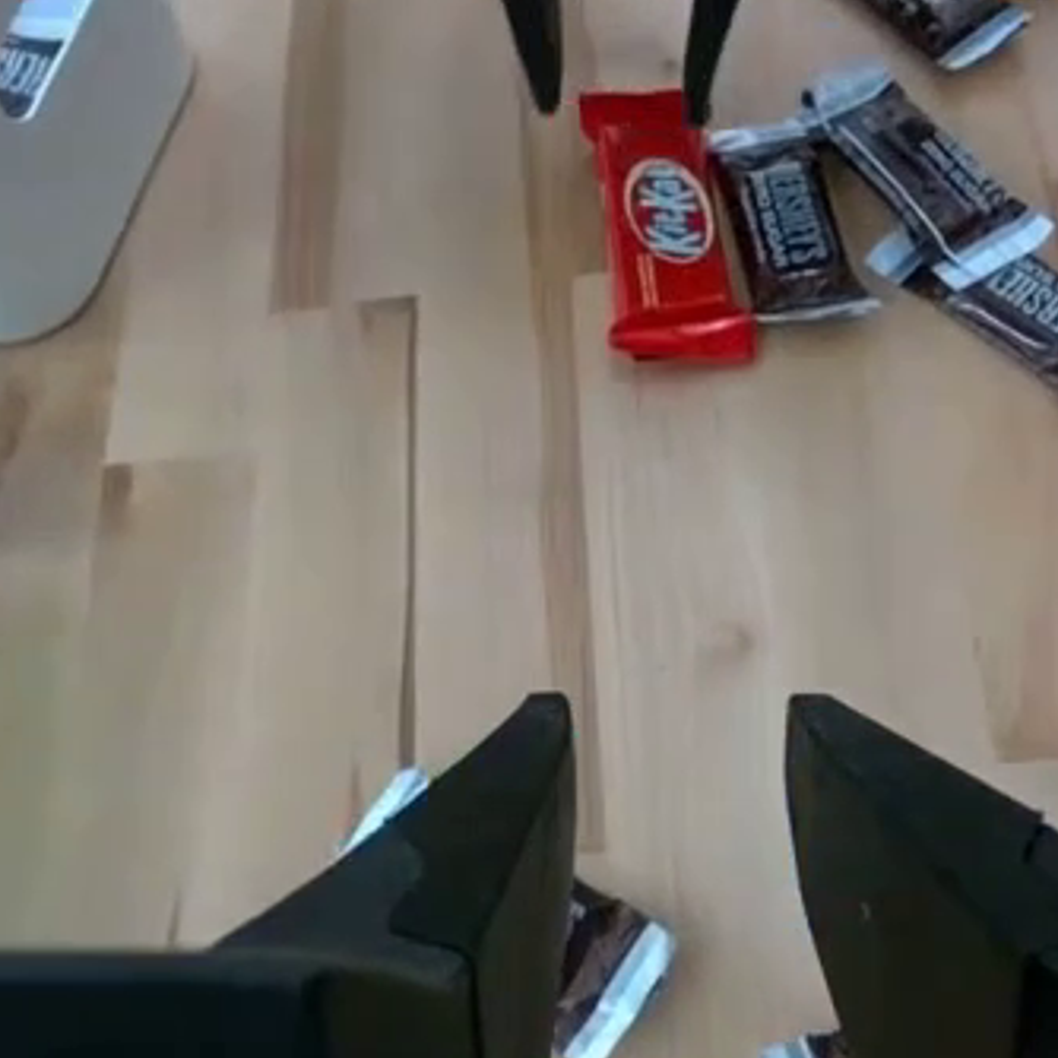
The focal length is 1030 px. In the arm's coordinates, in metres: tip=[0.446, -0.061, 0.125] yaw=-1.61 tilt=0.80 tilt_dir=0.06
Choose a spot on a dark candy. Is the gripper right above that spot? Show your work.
Dark candy: at (606, 951)
Going straight down, the gripper lands at: (697, 891)
Offset right in the image ≈ -0.020 m
Offset up in the image ≈ -0.012 m
Image right, in the arm's axes = (cos(yaw), sin(yaw)) = (cos(-1.61), sin(-1.61)) = (-0.039, -0.999)
Image up, in the arm's axes = (-sin(yaw), cos(yaw)) = (0.999, -0.039)
Move = offset right × image right + offset up × image up = -0.020 × (-0.039, -0.999) + (-0.012) × (0.999, -0.039) = (-0.011, 0.020) m
Target = tip + move = (0.446, -0.061) + (-0.011, 0.020) = (0.435, -0.041) m
Length of the move = √((-0.011)² + 0.020²) = 0.023 m
Lined up (within 0.02 m)? 0.023 ≥ 0.02, so no
